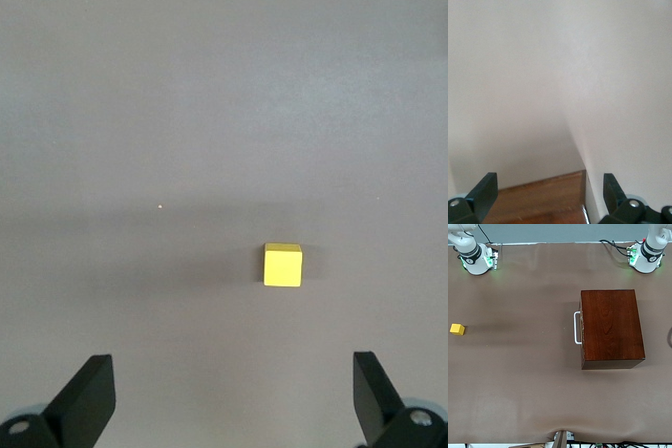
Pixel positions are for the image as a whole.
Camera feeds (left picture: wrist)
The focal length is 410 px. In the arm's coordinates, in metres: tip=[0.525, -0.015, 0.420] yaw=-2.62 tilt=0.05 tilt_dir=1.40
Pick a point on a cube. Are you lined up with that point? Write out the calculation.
Cube: at (282, 265)
Where the gripper would land: (259, 209)
Gap right in the image ≈ 0.031 m
Gap up in the image ≈ -0.067 m
Image right, in the arm's axes = (cos(yaw), sin(yaw)) = (cos(-2.62), sin(-2.62)) = (-0.867, -0.498)
Image up, in the arm's axes = (-sin(yaw), cos(yaw)) = (0.498, -0.867)
Move = gap right × image right + gap up × image up = 0.031 × (-0.867, -0.498) + (-0.067) × (0.498, -0.867) = (-0.060, 0.043) m
Target = tip + move = (0.525, -0.015) + (-0.060, 0.043) = (0.465, 0.028) m
Length of the move = √((-0.060)² + 0.043²) = 0.074 m
Lined up (within 0.02 m)? 0.074 ≥ 0.02, so no
